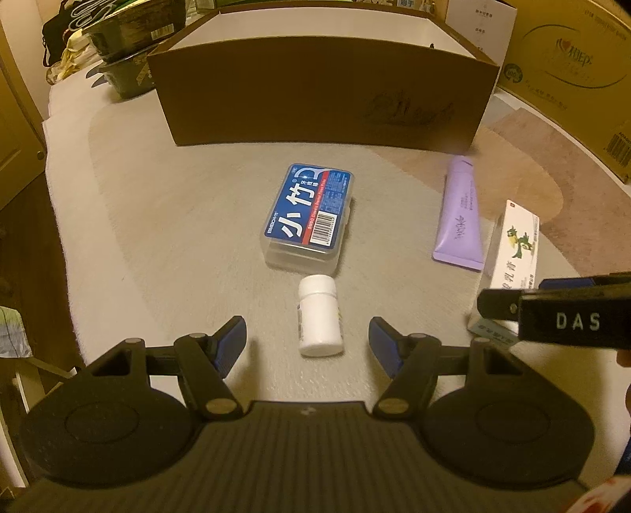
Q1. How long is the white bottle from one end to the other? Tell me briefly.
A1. Measured along its longest side, the white bottle is about 2.0 in.

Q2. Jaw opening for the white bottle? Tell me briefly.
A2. The estimated width of the white bottle is 0.9 in.

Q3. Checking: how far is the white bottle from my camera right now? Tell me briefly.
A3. In this image, the depth of the white bottle is roughly 6.6 in.

